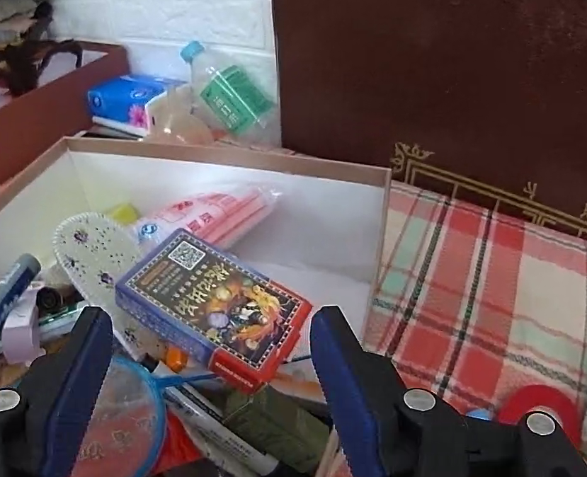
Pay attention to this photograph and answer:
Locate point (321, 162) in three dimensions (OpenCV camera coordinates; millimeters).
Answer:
(21, -54, 312)

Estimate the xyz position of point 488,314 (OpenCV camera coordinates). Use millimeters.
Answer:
(168, 66, 345)

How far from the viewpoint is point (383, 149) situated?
0.493 metres

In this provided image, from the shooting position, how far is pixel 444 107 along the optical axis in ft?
1.384

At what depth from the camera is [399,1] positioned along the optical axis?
14.80 inches

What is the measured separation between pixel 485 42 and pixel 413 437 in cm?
39.1

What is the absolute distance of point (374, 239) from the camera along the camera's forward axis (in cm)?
33.6

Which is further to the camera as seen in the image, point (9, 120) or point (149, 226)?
point (9, 120)

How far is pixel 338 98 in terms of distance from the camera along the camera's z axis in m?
0.485

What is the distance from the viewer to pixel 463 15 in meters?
0.352

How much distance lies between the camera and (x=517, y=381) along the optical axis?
0.970 ft

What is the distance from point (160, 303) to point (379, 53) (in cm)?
35.0

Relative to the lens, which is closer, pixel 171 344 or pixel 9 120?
pixel 171 344

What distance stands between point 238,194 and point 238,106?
250 millimetres

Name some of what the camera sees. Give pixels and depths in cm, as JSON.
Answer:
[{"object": "blue card box", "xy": [217, 306], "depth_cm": 21.5}, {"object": "olive-green box", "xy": [273, 420], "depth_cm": 21.0}, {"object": "red tape roll", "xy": [542, 402], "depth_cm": 26.8}, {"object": "container", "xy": [287, 207], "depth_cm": 33.7}]

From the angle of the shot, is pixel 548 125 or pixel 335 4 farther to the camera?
pixel 335 4

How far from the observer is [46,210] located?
35.3 centimetres
